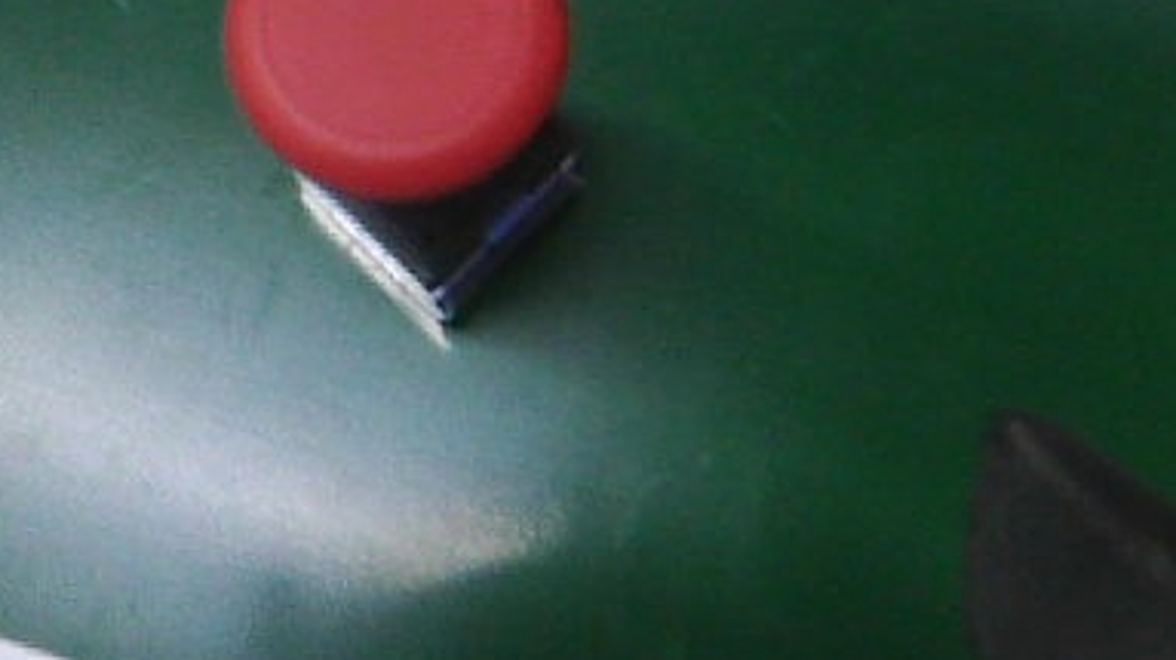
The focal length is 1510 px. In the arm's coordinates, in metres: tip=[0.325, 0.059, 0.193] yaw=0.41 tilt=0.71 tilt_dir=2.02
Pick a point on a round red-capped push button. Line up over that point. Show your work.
Round red-capped push button: pixel (397, 1)
Spot straight below the gripper: (521, 607)
Gap right in the picture ≈ -0.010 m
Gap up in the picture ≈ 0.059 m
Picture right, in the arm's axes = (cos(yaw), sin(yaw)) = (cos(0.41), sin(0.41)) = (0.917, 0.399)
Picture up, in the arm's axes = (-sin(yaw), cos(yaw)) = (-0.399, 0.917)
Move = gap right · picture right + gap up · picture up = -0.010 · (0.917, 0.399) + 0.059 · (-0.399, 0.917) = (-0.033, 0.050) m
New position = tip + move = (0.325, 0.059) + (-0.033, 0.050) = (0.292, 0.109) m
Length of the move = √((-0.033)² + 0.050²) = 0.060 m
Lined up before moving (within 0.02 m)? 0.060 ≥ 0.02, so no
